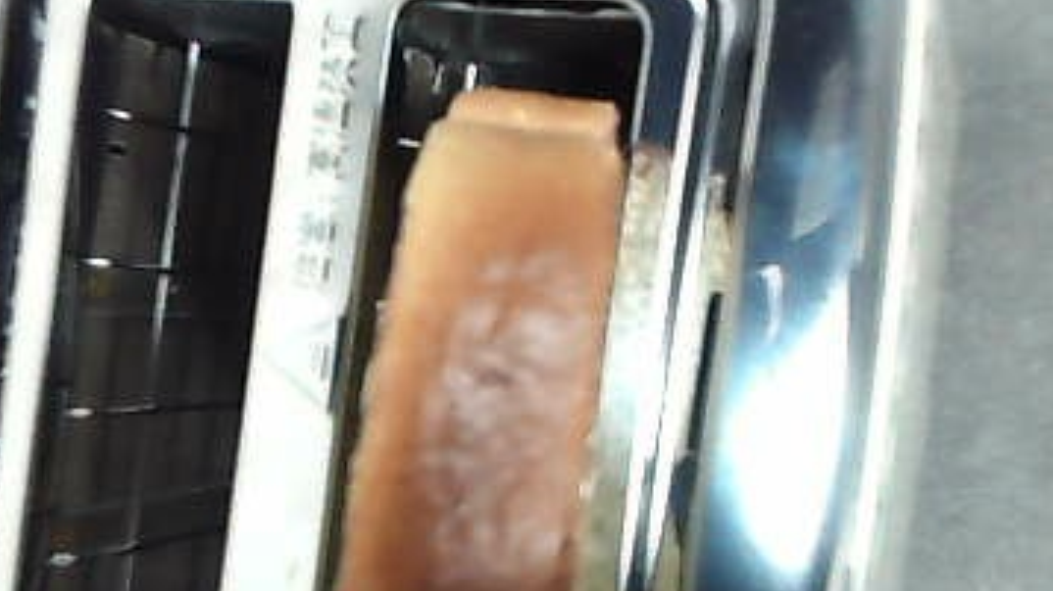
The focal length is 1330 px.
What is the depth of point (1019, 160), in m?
0.328
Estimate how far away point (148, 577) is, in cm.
25.1
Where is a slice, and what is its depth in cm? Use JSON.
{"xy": [472, 374], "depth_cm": 9.3}
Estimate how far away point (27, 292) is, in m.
0.214
